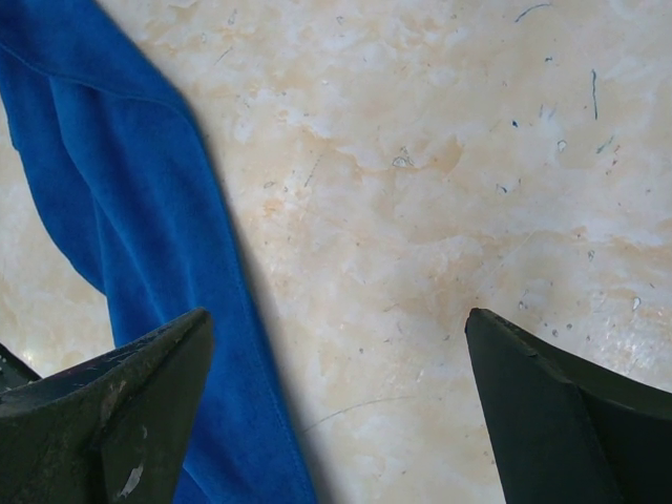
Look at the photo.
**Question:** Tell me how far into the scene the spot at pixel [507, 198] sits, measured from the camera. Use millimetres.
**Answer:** 233 millimetres

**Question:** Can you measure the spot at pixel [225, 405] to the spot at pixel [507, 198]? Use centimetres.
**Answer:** 20.5 centimetres

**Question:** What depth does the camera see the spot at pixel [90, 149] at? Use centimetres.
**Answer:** 32.3 centimetres

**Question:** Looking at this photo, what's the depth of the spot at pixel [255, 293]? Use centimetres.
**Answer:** 29.2 centimetres

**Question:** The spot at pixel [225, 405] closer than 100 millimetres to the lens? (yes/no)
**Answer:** no

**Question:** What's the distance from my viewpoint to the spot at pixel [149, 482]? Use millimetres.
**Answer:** 102 millimetres

